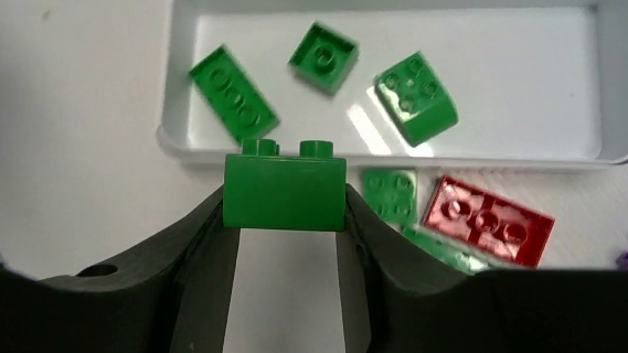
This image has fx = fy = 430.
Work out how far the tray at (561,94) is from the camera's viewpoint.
259 mm
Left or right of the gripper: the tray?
Right
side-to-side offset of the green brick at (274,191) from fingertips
Left 3 mm
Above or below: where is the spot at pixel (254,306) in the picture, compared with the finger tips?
Below
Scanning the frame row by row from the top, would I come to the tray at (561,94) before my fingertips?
Yes
